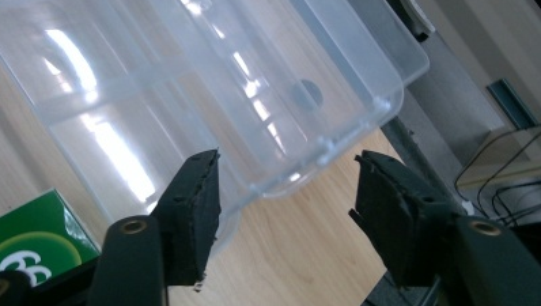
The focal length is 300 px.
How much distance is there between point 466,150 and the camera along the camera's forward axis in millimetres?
1489

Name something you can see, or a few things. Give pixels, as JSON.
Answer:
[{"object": "box", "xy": [181, 78]}]

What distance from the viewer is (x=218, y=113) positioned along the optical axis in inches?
12.16

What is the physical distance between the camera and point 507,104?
3.614 feet

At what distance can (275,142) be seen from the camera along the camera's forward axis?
1.040 ft

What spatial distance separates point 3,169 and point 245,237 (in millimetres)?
227

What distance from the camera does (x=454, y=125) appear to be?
1.514 meters

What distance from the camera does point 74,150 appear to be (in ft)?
0.840

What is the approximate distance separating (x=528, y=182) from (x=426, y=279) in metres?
1.796

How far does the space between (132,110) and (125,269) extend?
259mm

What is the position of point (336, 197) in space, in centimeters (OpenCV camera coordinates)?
(8.5, 5.8, 38.2)

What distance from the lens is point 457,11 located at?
106.5 cm

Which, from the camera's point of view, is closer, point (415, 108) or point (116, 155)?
point (116, 155)

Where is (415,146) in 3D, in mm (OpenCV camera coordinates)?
(650, -31, 1337)

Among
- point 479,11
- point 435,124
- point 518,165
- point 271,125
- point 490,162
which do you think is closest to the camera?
point 271,125

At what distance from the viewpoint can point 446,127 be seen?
1.479 m

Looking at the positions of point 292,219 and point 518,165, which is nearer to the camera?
point 292,219

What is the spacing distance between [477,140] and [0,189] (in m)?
1.855
